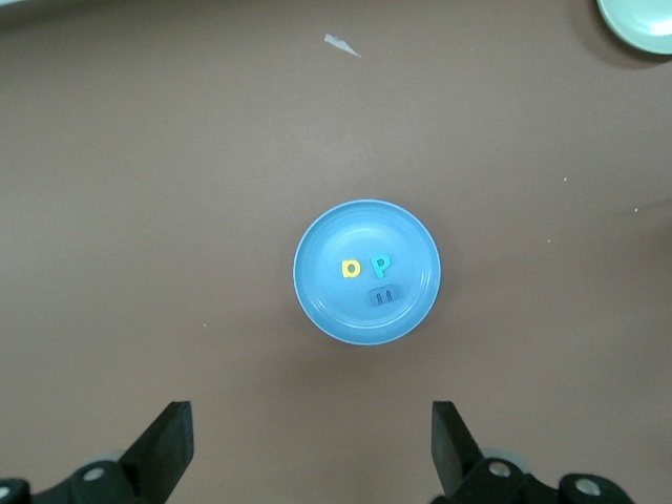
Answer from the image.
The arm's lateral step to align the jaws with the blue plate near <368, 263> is 0.05 m right.
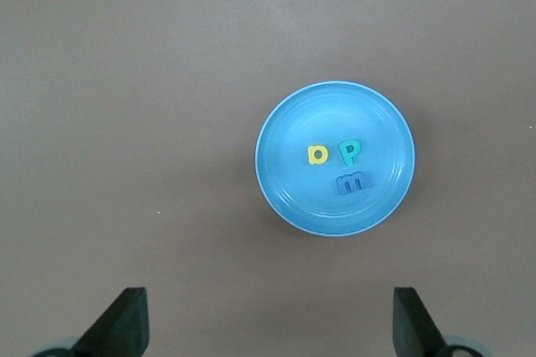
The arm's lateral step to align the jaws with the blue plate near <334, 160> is 0.06 m right.
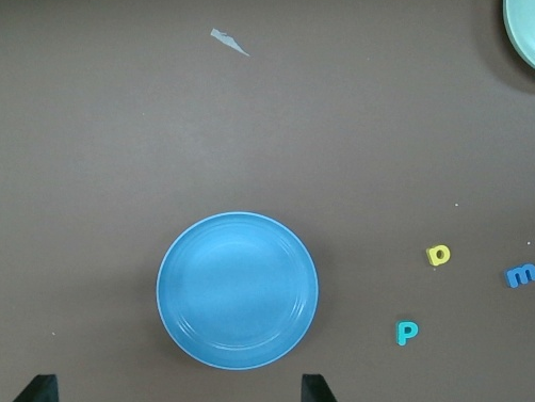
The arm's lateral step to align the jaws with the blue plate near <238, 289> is 0.05 m right.
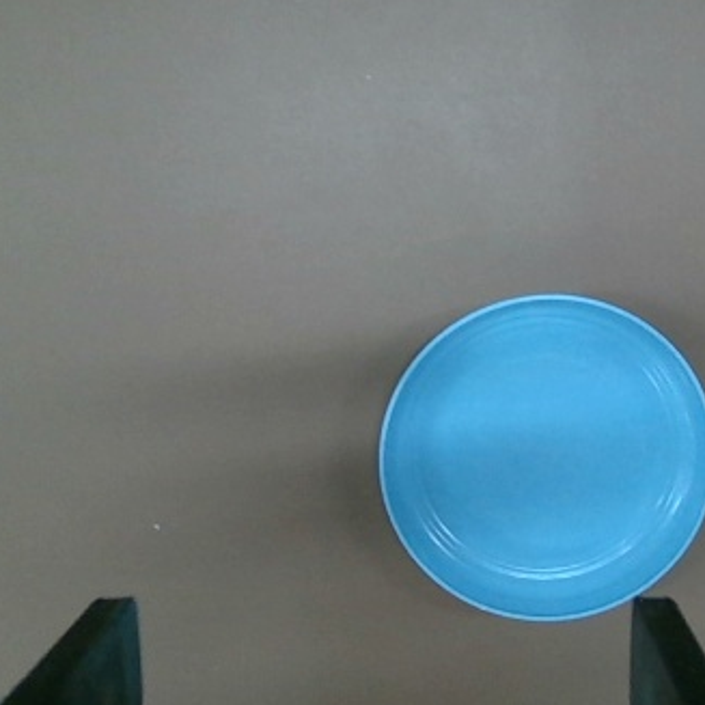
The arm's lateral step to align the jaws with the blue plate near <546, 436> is 0.07 m right.
